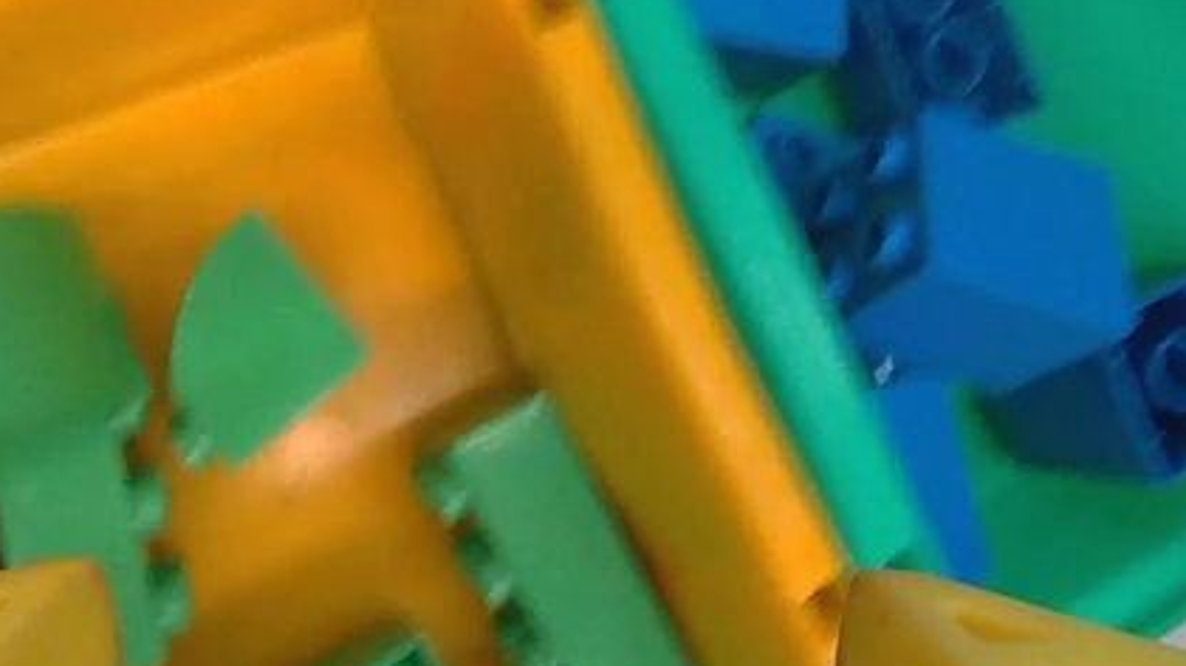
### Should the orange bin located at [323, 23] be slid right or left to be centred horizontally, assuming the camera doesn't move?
right

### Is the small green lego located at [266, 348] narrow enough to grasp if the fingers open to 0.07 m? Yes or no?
yes

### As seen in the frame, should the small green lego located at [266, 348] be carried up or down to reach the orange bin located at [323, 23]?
up

